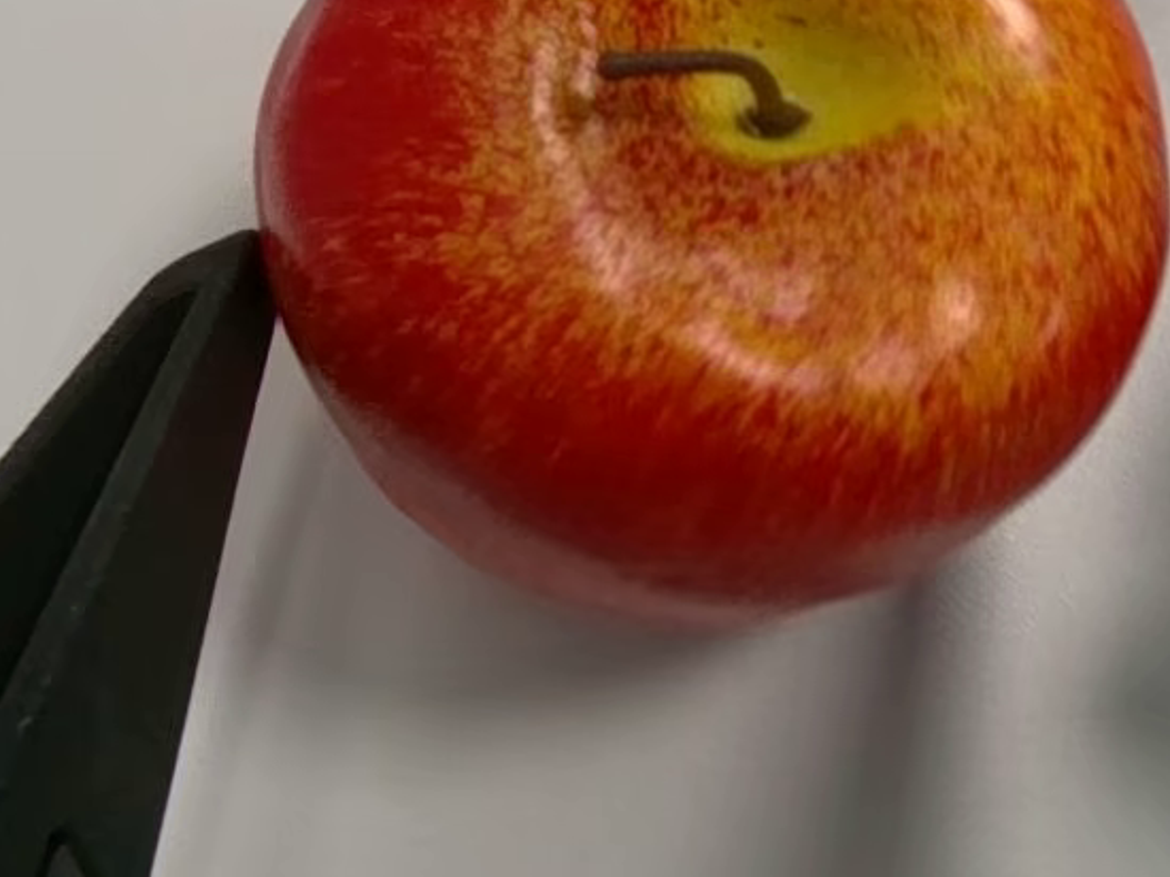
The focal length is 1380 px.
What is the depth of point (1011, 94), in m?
0.105
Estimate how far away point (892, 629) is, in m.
0.167
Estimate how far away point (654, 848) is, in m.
0.158
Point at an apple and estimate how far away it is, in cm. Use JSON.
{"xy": [715, 133], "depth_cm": 10.4}
